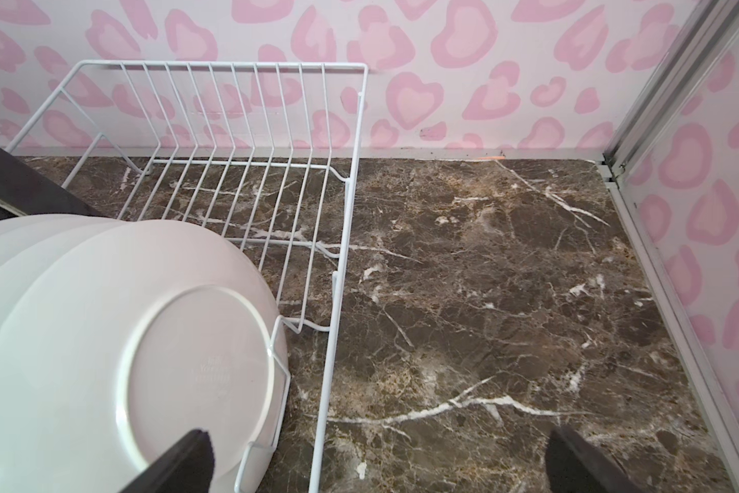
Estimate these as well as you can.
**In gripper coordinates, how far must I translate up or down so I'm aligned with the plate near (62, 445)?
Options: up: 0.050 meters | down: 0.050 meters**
down: 0.050 meters

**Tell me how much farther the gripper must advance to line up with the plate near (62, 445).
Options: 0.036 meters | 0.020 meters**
0.036 meters

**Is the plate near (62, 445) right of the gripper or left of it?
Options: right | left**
left

